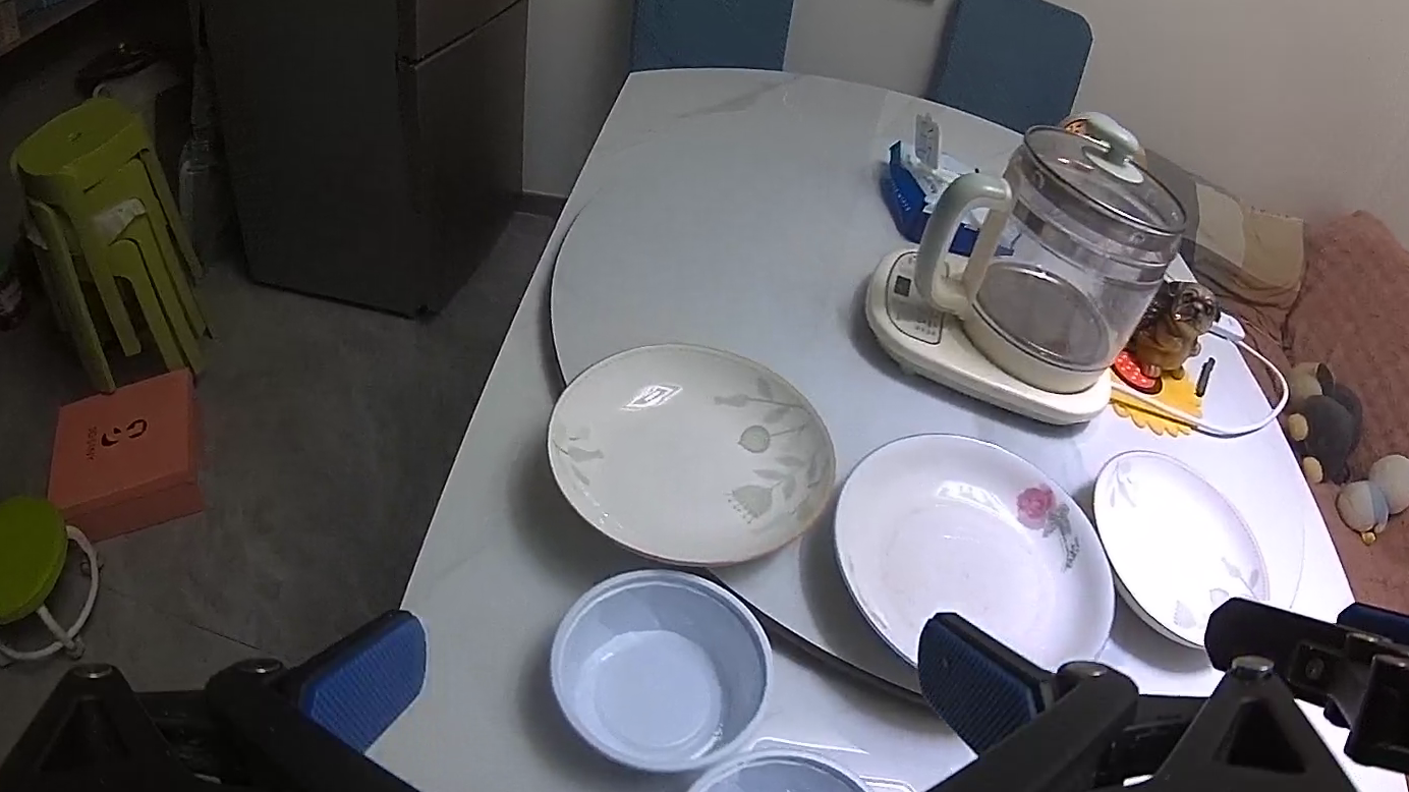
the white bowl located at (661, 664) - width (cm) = 12.4
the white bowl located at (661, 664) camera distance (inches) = 18.2
